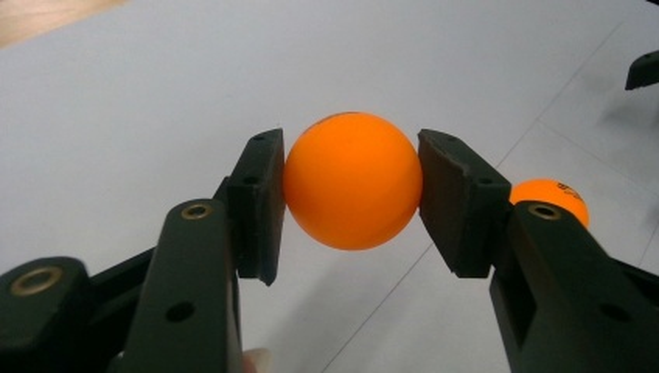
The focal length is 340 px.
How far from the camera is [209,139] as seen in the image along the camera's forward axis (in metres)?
0.21

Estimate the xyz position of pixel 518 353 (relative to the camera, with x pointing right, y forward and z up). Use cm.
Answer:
(3.9, 7.0, -3.5)

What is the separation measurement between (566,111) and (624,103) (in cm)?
5.5

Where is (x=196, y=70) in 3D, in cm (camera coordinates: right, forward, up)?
(-9.5, 24.1, 8.3)

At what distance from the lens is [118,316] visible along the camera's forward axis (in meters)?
0.07

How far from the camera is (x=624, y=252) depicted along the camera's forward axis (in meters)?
0.19

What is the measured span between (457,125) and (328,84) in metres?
0.10

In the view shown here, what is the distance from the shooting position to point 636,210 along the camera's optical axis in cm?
21.0

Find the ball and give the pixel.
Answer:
(352,181)

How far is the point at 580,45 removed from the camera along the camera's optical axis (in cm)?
30.2

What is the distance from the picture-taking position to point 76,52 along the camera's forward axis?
0.24m

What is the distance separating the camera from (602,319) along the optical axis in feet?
0.17

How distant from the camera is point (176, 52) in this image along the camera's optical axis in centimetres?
25.0

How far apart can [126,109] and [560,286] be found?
0.24 meters

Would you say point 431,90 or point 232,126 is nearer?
point 232,126

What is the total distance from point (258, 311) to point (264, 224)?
0.306 feet

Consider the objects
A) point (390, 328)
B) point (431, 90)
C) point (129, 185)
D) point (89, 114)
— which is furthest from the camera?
point (431, 90)
